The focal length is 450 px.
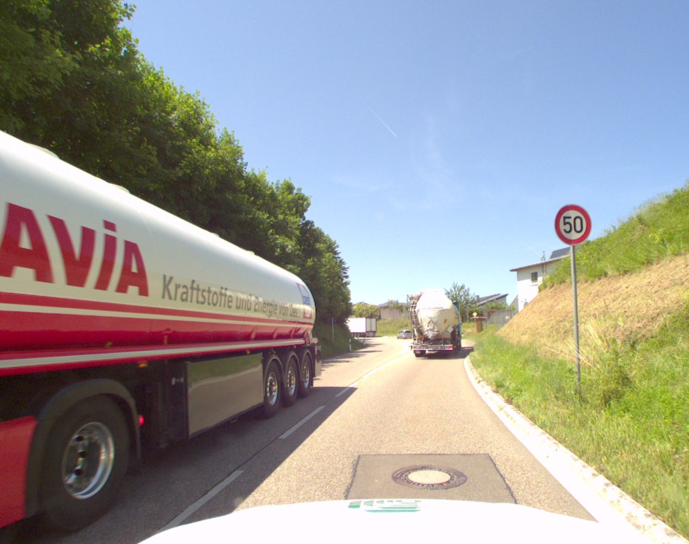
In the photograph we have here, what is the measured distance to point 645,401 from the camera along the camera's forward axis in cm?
500

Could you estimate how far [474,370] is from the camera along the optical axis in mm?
14562

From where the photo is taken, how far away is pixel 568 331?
1338 centimetres

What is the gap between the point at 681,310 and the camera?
21.7 feet

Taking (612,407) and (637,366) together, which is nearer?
(612,407)

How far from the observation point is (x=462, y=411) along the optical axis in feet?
26.4

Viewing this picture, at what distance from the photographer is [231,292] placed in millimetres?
6809

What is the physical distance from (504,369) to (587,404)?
24.6ft

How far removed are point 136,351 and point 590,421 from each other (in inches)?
203

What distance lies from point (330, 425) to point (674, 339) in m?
5.36

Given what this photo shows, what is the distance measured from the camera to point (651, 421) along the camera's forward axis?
4444 mm

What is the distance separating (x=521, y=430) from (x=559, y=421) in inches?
32.1

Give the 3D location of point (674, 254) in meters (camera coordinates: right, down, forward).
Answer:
(8.94, -0.46, 11.64)

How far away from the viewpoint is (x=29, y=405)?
4.20 metres

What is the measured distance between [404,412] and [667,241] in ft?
34.1

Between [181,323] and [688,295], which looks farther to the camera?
[688,295]

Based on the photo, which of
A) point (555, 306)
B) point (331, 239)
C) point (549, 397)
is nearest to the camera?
point (549, 397)

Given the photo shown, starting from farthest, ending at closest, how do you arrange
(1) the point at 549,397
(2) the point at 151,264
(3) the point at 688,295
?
1. (1) the point at 549,397
2. (3) the point at 688,295
3. (2) the point at 151,264

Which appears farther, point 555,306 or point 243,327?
point 555,306

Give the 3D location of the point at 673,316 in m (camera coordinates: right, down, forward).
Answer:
(5.17, 0.68, 6.66)

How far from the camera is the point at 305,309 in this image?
441 inches

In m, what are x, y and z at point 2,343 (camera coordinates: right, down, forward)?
(-2.28, 0.49, 3.19)

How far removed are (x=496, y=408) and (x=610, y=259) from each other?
39.8ft
